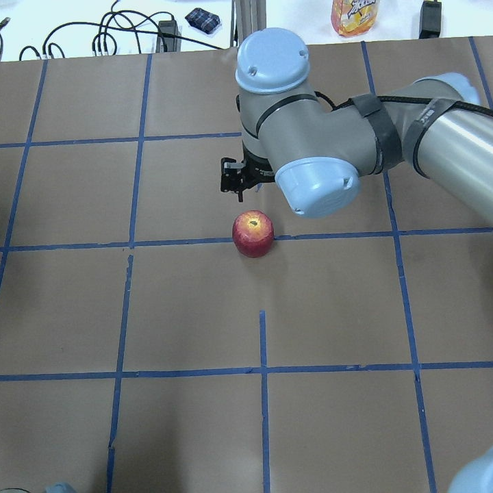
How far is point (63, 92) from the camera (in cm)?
105.3
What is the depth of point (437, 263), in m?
0.846
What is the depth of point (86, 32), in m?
1.236
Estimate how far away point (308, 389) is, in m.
0.769
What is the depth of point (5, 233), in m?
0.914
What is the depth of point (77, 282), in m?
0.868
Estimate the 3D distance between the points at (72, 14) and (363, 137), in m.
1.115
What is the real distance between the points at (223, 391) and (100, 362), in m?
0.215
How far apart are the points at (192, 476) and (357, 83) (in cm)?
82.1
